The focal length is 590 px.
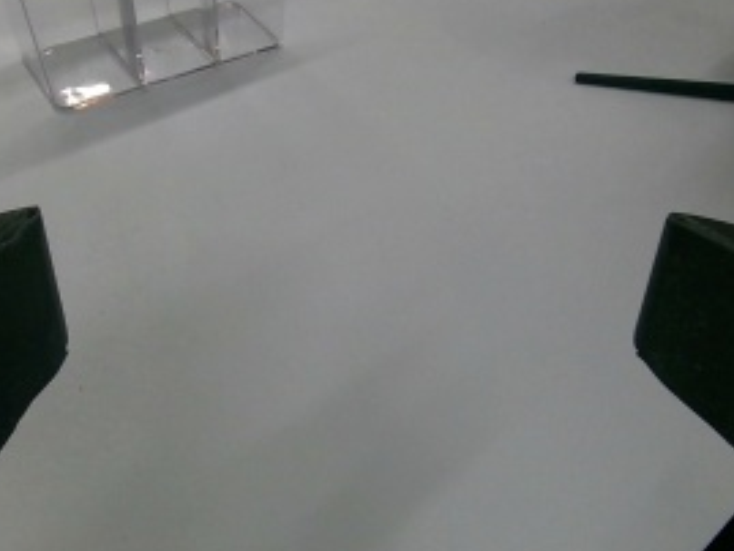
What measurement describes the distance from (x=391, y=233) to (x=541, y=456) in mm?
103

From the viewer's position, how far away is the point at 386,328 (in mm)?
216

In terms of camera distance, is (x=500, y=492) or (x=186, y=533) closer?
(x=186, y=533)

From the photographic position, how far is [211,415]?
18.4 cm

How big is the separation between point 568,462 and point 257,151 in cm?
18.0

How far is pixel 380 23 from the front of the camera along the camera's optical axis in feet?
1.17

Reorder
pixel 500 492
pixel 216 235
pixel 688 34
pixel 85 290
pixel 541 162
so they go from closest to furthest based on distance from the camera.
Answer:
pixel 500 492 < pixel 85 290 < pixel 216 235 < pixel 541 162 < pixel 688 34

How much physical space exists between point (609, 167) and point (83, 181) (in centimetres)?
24.1

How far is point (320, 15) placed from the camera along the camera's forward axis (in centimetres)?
35.4

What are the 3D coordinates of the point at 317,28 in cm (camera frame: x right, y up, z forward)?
(-2.9, 14.3, 34.3)

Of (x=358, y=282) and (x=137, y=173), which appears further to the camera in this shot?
(x=137, y=173)

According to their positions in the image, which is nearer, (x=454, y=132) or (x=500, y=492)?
(x=500, y=492)

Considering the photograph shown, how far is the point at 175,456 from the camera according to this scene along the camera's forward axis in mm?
174

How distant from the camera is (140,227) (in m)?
0.23

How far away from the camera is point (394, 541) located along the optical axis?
0.17 m

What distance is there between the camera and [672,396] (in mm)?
215

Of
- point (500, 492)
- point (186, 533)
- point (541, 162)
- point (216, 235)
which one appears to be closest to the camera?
point (186, 533)

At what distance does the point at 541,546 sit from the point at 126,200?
0.20 metres

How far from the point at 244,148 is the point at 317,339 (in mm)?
108

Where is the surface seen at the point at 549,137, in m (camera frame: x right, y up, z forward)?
(0.090, 0.068, 0.304)

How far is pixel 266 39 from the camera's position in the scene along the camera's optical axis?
1.032 feet

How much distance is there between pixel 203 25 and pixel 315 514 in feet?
0.76

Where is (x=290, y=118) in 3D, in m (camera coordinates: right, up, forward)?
(-0.038, 0.076, 0.287)
